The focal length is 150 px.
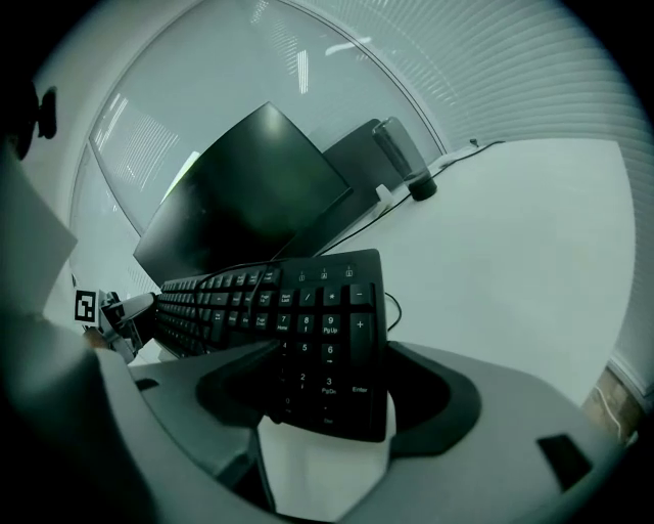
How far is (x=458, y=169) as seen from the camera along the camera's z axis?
306 mm

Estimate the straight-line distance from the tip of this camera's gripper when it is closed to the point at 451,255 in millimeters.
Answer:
195

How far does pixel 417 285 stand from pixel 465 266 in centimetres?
6.4

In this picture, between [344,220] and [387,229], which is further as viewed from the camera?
[344,220]

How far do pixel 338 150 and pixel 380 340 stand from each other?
526mm

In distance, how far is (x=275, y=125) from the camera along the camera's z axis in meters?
0.320

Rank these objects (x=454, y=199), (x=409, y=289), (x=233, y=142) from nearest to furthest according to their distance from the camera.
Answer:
1. (x=409, y=289)
2. (x=454, y=199)
3. (x=233, y=142)

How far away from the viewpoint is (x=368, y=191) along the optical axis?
489 millimetres

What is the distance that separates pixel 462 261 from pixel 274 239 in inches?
15.24

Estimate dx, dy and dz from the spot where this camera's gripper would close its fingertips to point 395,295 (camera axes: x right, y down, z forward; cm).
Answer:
(9.9, -1.0, 9.4)

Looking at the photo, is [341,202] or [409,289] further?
[341,202]

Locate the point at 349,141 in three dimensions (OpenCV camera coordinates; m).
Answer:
(0.066, -0.389, 0.416)

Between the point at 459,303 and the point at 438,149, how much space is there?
706 millimetres

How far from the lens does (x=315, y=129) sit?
0.430m

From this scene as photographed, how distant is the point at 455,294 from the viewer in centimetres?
14.0

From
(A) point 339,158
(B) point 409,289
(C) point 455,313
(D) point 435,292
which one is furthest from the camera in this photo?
(A) point 339,158

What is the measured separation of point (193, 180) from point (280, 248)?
0.306 m

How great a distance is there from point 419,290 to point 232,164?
0.485 m

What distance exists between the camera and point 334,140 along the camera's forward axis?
45.1 centimetres

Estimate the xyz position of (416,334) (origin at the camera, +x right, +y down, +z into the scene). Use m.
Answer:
(0.092, 0.075, 0.143)

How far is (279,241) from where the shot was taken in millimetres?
388

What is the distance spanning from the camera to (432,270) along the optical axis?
0.184 meters

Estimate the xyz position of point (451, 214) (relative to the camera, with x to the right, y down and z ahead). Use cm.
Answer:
(21.7, -8.8, 22.6)

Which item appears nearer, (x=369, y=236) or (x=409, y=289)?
(x=409, y=289)

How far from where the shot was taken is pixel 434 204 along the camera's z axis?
283 millimetres

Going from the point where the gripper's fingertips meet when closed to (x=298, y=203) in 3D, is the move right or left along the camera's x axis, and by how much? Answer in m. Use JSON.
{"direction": "left", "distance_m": 0.072}
